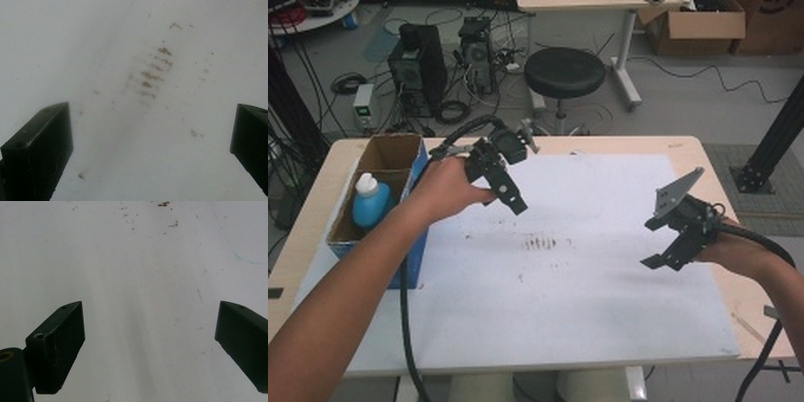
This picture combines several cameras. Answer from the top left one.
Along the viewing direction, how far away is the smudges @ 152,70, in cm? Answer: Roughly 27.4 cm from the viewpoint.
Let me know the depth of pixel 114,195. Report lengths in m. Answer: Close to 0.266 m.
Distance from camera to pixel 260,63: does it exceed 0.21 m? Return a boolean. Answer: True
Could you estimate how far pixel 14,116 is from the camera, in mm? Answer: Depth: 277 mm.
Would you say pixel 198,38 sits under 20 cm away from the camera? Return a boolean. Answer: False
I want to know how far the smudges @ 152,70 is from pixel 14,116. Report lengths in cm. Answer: It's about 17.9 cm.
